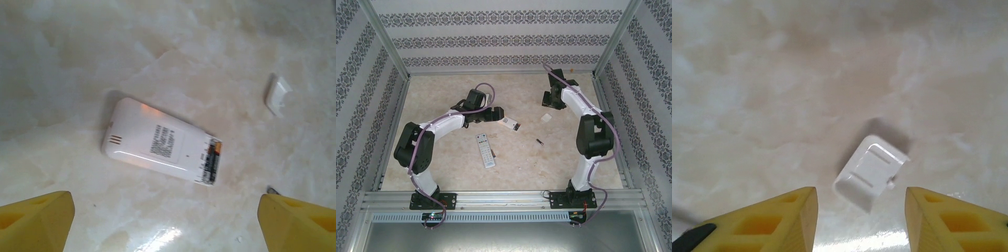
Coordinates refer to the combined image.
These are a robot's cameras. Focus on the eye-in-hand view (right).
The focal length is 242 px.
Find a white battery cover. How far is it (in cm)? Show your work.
Position in the image: (871, 172)
Endpoints: (850, 201), (890, 144)
Span in the image = sqrt((890 - 850)^2 + (201 - 144)^2) = 70 px
Real span ≈ 5.6 cm
Distance = focal length * real span / span in the image = 242 * 5.6 / 70 = 19.4 cm
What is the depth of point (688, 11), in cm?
18.9
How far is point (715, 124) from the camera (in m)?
0.20
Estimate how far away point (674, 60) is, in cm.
19.4
